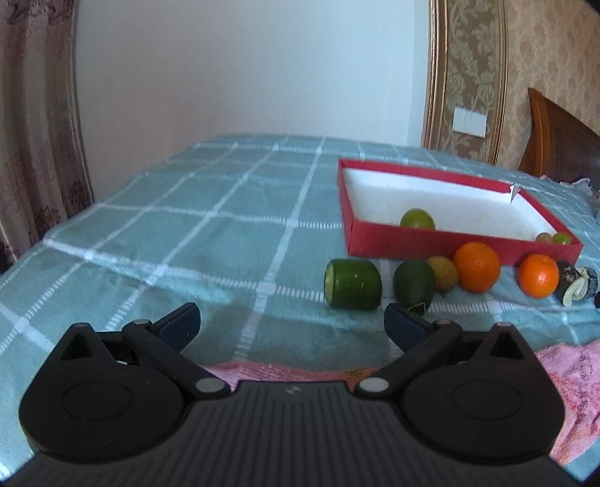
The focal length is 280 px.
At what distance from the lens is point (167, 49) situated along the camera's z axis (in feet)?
2.24

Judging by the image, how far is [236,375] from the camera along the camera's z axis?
11.7 cm

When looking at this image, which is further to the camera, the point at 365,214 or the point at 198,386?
the point at 365,214

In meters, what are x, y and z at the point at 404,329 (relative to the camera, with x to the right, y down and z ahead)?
(0.050, 0.041, 0.113)

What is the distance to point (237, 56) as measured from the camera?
736 millimetres

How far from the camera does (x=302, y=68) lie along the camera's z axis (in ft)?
2.55

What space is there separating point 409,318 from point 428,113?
90.6cm

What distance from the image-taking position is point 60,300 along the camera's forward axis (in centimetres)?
16.2

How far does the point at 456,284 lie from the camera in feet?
0.62

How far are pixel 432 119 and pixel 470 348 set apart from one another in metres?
0.94

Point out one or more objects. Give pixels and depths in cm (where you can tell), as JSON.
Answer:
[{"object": "curtain", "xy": [38, 149]}, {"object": "green round fruit", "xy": [417, 219], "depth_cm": 23.0}, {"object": "dark green avocado", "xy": [413, 286], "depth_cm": 16.9}, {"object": "small brownish fruit", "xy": [444, 278], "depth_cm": 18.5}]

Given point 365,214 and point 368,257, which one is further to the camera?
point 365,214

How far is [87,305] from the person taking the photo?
0.537 ft

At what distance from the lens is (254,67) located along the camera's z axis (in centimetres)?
76.0

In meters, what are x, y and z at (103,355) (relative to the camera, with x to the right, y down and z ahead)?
(-0.057, 0.036, 0.065)

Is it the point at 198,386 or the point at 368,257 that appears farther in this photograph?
the point at 368,257

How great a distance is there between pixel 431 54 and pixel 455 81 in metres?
0.14

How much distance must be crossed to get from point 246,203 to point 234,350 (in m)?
0.20
